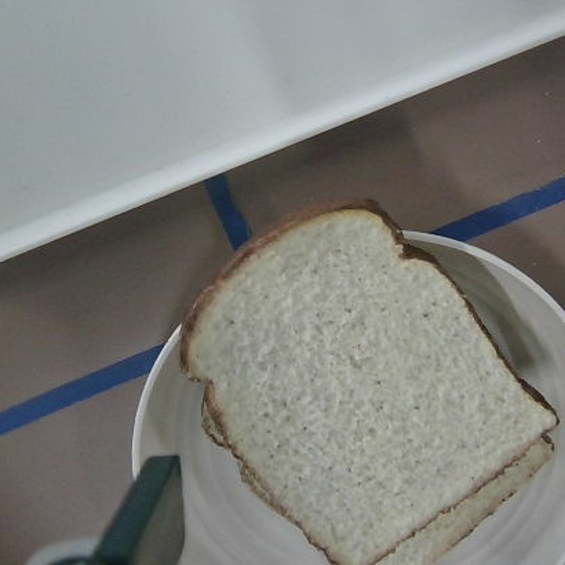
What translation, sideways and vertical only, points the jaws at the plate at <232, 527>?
5.5 cm left; 8.5 cm down
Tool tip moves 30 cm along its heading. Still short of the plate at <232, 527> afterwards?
nope
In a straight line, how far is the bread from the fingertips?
about 7.2 cm
